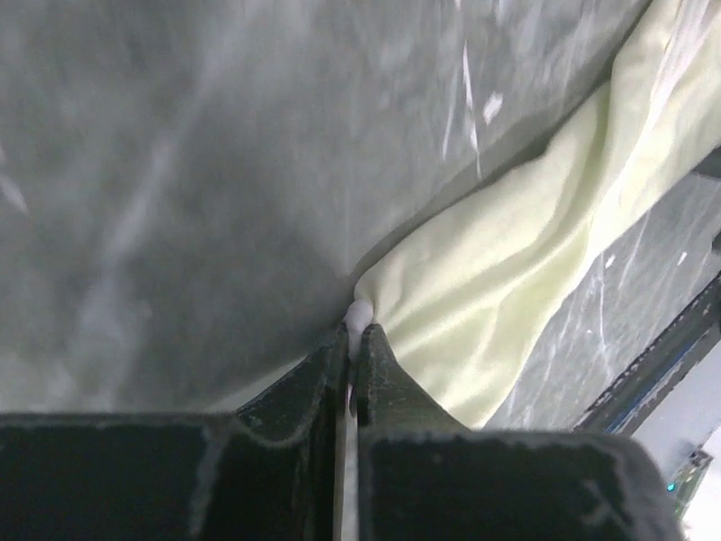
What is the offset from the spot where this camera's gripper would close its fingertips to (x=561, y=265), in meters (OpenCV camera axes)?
(0.080, -0.020, 0.038)

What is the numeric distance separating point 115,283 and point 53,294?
12mm

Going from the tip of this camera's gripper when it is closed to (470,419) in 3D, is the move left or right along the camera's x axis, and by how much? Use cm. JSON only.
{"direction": "right", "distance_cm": 4.5}

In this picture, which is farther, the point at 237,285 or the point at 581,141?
the point at 581,141

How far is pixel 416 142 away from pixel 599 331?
0.679ft

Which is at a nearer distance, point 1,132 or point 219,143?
point 1,132

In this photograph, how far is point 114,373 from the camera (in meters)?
0.115

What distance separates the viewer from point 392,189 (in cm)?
14.1

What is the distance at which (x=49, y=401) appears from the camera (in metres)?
0.109

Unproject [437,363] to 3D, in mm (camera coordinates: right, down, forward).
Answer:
(28, 34, 175)

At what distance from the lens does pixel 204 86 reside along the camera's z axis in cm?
10.0

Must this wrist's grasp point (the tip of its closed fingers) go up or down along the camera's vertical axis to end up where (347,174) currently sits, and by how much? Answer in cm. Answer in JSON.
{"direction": "up", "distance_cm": 4.4}

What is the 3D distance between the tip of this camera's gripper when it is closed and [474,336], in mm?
52

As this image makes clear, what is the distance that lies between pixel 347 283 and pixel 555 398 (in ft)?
0.662

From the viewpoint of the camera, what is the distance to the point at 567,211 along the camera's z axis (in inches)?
7.13

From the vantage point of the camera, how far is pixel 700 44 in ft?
0.615

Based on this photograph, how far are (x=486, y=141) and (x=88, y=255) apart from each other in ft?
0.384

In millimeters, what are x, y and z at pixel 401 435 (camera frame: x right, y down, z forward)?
(3, 11, 34)

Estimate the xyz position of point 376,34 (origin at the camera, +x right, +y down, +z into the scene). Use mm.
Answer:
(4, -57, 117)

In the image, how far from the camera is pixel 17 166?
8.7cm

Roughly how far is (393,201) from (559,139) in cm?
7.3

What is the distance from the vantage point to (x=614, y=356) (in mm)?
321

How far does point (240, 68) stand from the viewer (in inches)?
4.02

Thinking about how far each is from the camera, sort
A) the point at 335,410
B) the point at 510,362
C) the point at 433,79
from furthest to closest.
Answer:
the point at 510,362 > the point at 433,79 > the point at 335,410

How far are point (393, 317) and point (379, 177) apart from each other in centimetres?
4.6

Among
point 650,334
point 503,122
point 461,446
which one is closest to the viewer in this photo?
point 461,446

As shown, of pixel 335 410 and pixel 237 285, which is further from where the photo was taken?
pixel 237 285
